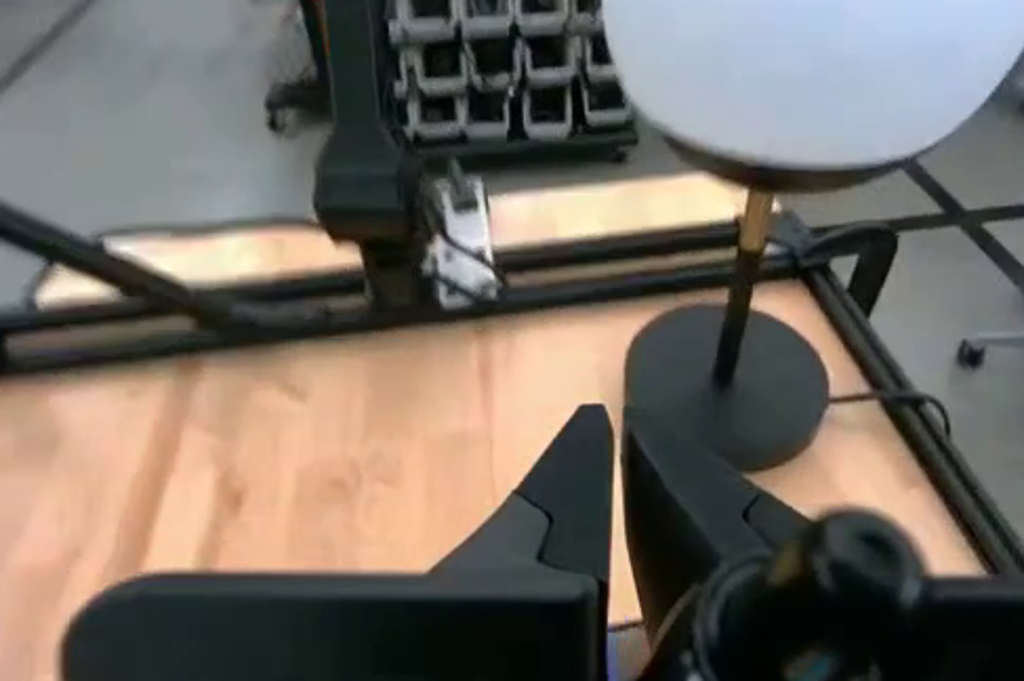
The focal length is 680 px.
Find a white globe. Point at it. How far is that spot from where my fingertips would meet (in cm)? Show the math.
Where the fingertips would meet: at (609, 431), depth ≈ 10.9 cm
White globe: at (818, 49), depth ≈ 27.1 cm
Forward = object depth − fingertip depth = 27.1 − 10.9 = 16.2 cm
Right of the fingertips ≈ 10.0 cm
Down from the fingertips ≈ -12.6 cm
Distance = √(forward² + right² + down²) = √(16.2² + 10.0² + (-12.6)²) = 22.8 cm
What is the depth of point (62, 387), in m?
0.563
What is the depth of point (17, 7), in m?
3.614
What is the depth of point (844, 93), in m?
0.278
